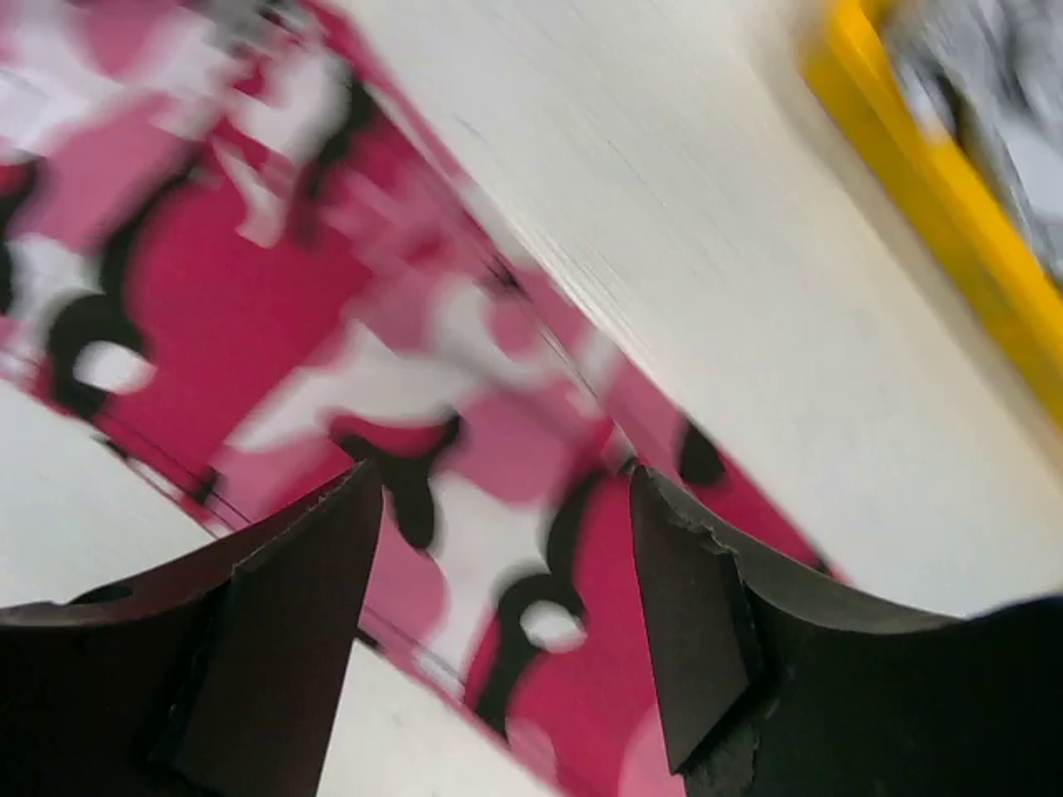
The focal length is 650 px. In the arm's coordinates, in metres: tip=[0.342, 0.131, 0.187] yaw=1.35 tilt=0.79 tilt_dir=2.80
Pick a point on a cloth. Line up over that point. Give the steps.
Cloth: pixel (263, 299)
Going straight down, the gripper lands at: (478, 409)
Offset right in the image ≈ -0.095 m
Offset up in the image ≈ 0.049 m
Image right, in the arm's axes = (cos(yaw), sin(yaw)) = (cos(1.35), sin(1.35)) = (0.219, 0.976)
Image up, in the arm's axes = (-sin(yaw), cos(yaw)) = (-0.976, 0.219)
Move = offset right · image right + offset up · image up = -0.095 · (0.219, 0.976) + 0.049 · (-0.976, 0.219) = (-0.069, -0.082) m
New position = tip + move = (0.342, 0.131) + (-0.069, -0.082) = (0.273, 0.049) m
Distance to move = √((-0.069)² + (-0.082)²) = 0.107 m
Lined up already (within 0.02 m)? 0.107 ≥ 0.02, so no
